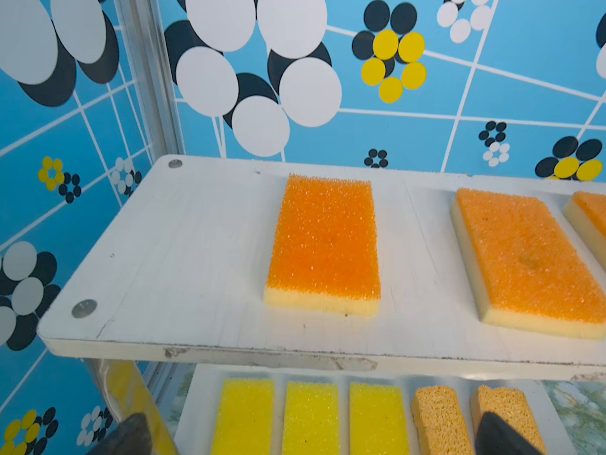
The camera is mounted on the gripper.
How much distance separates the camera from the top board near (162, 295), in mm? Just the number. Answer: 202
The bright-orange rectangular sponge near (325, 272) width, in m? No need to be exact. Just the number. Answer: 0.07
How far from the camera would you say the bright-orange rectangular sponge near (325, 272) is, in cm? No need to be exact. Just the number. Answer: 20
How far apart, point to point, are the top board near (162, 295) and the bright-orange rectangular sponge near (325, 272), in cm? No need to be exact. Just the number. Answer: 10
